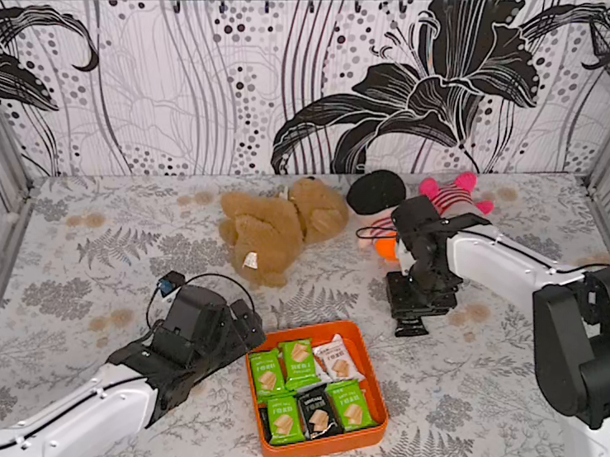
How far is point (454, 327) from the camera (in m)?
1.022
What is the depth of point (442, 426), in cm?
90.8
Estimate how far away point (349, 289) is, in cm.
106.8
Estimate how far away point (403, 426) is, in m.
0.908
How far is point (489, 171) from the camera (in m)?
1.263
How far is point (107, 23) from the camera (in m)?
1.005
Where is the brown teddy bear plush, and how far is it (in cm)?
(268, 236), 101.3 cm
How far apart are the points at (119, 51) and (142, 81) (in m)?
0.069
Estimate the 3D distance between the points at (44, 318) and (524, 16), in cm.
96.0
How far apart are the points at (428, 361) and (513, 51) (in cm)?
56.1
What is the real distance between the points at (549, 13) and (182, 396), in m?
0.853
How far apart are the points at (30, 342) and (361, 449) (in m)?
0.565
